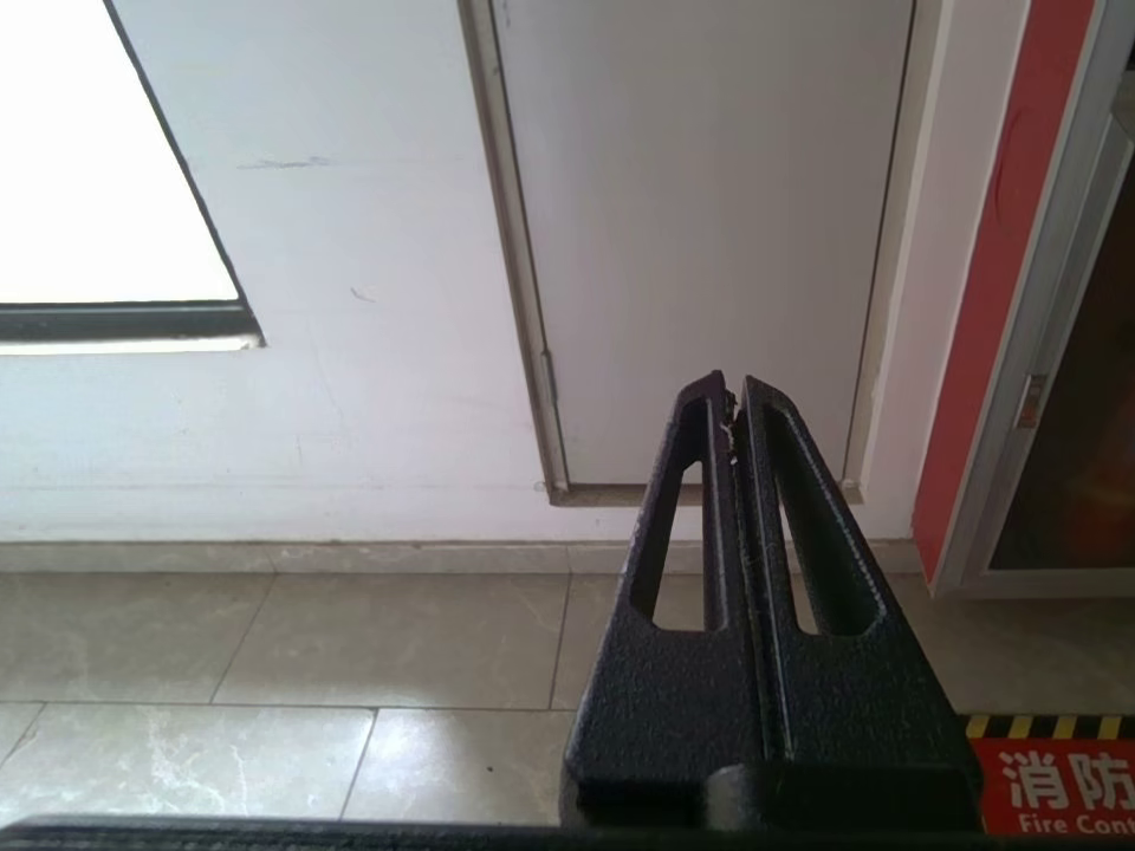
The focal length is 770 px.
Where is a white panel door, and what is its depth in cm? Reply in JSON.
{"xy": [709, 213], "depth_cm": 108.0}
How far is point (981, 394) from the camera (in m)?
1.030
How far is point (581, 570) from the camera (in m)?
1.517
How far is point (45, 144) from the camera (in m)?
1.088
